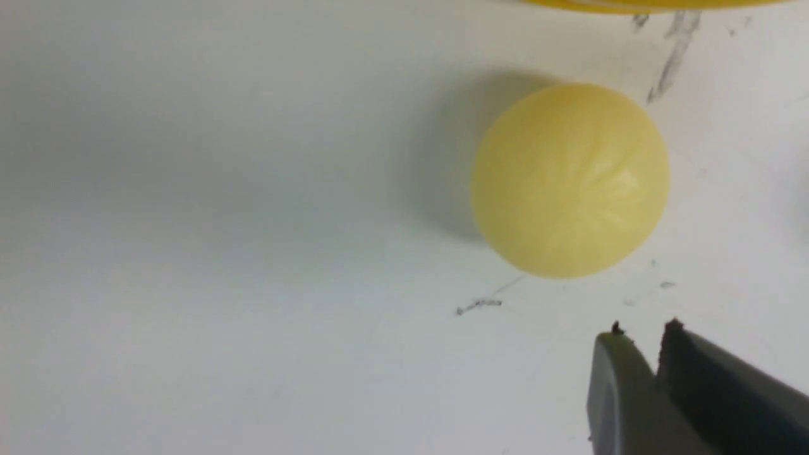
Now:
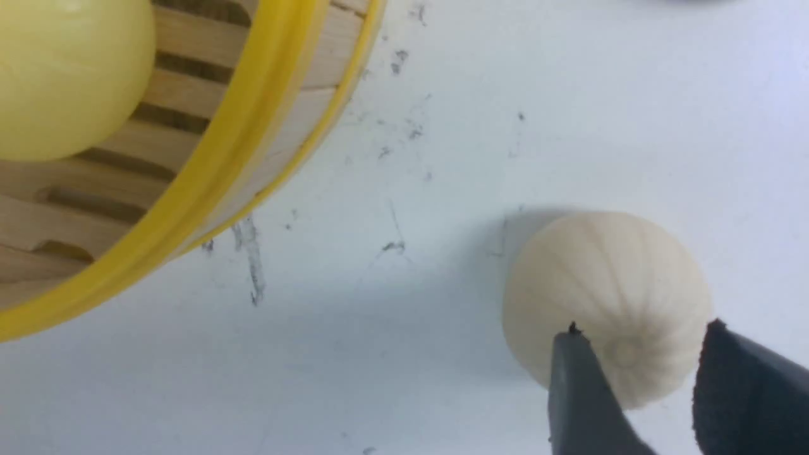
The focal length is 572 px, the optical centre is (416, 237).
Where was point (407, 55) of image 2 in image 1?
out of view
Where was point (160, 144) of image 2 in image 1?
out of view
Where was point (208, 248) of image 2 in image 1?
[639, 22]
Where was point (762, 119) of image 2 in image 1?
out of view
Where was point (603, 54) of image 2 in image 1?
out of view
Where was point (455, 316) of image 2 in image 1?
out of view
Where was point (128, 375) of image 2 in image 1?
[469, 126]
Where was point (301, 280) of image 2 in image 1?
[711, 93]
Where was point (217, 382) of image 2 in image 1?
hidden
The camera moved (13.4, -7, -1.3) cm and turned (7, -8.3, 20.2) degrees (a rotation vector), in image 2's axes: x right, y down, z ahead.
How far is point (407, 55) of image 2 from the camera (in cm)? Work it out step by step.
In image 1: out of view, so can't triangulate
Estimated depth ≈ 15.9 cm
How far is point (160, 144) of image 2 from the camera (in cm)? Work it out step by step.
In image 1: out of view, so can't triangulate
Estimated depth ≈ 14.2 cm
